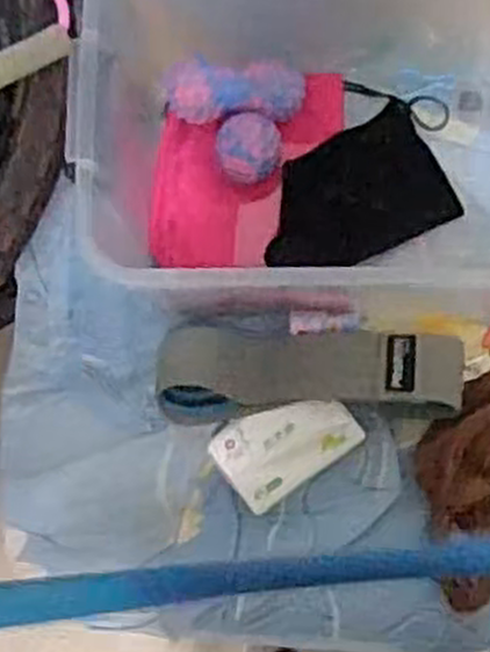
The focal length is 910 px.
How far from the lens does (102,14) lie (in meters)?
0.839

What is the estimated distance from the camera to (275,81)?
977mm

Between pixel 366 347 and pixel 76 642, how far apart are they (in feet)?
2.201

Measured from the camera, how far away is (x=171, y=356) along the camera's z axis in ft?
3.075

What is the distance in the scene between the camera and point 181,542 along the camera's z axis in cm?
94.4

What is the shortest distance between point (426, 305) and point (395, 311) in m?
0.036

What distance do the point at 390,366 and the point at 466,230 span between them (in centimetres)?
18.9

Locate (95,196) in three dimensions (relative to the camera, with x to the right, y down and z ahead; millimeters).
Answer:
(-128, -109, 819)

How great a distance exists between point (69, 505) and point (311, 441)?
0.273 metres

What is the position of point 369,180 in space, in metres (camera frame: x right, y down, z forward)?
(0.135, -0.154, 1.005)

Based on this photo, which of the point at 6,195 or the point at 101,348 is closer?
the point at 6,195

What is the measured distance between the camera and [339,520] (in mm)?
939

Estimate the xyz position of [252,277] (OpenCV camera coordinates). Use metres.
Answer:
(0.009, -0.048, 0.956)

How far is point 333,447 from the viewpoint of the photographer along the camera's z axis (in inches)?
35.83

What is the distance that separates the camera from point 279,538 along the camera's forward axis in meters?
0.938

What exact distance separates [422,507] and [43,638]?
644 millimetres

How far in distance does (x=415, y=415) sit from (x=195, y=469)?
0.786ft

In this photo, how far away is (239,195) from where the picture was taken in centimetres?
99.6

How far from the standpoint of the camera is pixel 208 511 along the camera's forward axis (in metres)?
0.951

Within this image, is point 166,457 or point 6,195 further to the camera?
point 166,457
